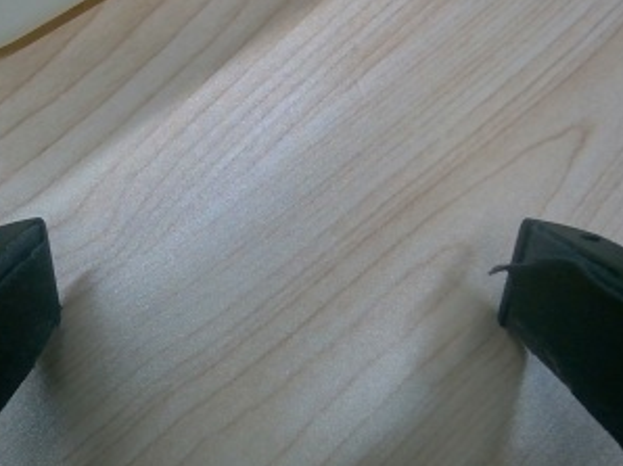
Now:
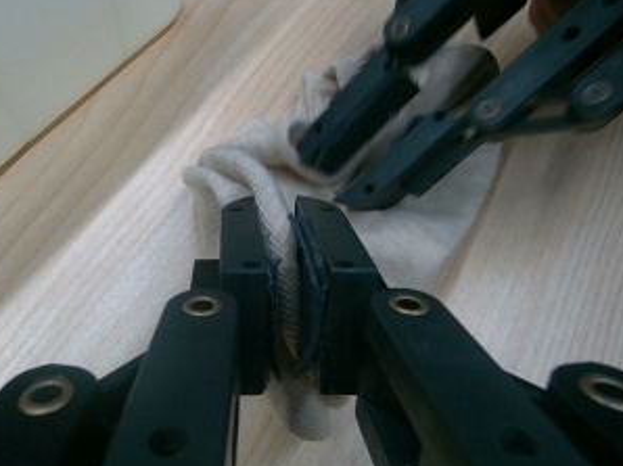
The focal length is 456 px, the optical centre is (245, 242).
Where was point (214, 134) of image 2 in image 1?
out of view
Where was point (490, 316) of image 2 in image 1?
out of view
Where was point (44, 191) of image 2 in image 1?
out of view
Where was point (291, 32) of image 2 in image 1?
out of view
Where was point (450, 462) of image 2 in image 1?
on the gripper
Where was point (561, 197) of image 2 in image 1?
out of view
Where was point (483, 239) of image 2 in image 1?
out of view
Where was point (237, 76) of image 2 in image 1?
out of view
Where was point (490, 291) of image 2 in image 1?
out of view
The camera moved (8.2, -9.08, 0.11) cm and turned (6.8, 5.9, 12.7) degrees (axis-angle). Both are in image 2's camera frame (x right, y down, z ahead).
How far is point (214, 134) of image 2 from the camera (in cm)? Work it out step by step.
Same point in image 1: out of view, so can't triangulate
Estimated depth ≈ 18.2 cm
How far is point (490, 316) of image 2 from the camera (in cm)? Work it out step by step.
Same point in image 1: out of view, so can't triangulate
Estimated depth ≈ 14.4 cm
